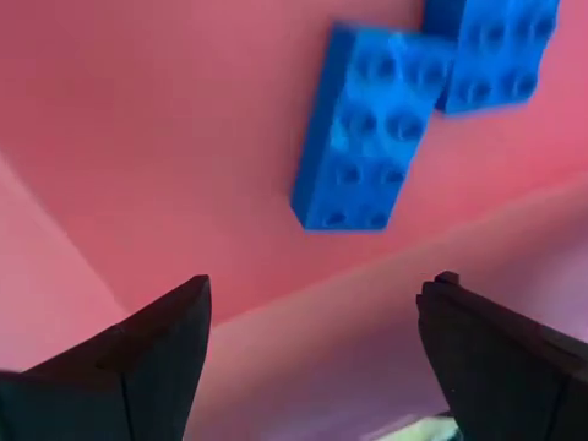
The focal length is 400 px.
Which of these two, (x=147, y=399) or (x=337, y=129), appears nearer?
(x=147, y=399)

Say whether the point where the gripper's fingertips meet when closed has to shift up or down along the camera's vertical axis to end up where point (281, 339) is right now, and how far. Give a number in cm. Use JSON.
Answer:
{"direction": "down", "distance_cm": 3.6}

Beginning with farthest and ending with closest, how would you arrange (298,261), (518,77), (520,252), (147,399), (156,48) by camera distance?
(520,252), (298,261), (518,77), (156,48), (147,399)

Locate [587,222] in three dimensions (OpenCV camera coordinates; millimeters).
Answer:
(141, 1, 198)

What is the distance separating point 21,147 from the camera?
0.370 feet

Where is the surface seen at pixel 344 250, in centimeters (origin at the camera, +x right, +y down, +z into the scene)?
(2.2, 1.3, 17.3)

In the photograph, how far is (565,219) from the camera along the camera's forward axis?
0.648 feet

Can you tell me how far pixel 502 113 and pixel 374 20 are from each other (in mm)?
69

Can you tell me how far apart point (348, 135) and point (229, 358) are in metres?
0.113

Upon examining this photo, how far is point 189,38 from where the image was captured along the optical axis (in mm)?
111

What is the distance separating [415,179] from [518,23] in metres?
0.062

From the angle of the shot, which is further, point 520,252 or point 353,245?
point 520,252

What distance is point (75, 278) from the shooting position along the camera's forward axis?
0.466 ft

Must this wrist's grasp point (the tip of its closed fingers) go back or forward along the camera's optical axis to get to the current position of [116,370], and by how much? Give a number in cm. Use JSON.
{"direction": "back", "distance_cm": 5.3}

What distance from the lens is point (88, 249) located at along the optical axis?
13.8cm

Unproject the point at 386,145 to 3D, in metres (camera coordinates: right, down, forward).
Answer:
(0.030, -0.025, 0.132)

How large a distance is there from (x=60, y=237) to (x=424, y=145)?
13.6 cm

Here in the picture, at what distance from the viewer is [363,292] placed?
0.615 feet

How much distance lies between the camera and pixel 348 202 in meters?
0.141

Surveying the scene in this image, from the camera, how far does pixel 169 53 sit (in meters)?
0.112

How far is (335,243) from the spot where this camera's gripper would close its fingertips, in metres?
0.061

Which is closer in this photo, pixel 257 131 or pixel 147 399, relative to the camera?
pixel 147 399

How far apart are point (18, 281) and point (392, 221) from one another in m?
0.146

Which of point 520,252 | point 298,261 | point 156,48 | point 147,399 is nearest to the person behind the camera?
point 147,399

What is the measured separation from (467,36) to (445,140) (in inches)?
1.77

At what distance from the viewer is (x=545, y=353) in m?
0.065

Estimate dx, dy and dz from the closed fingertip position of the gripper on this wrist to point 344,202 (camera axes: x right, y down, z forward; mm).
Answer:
(13, -25, 31)
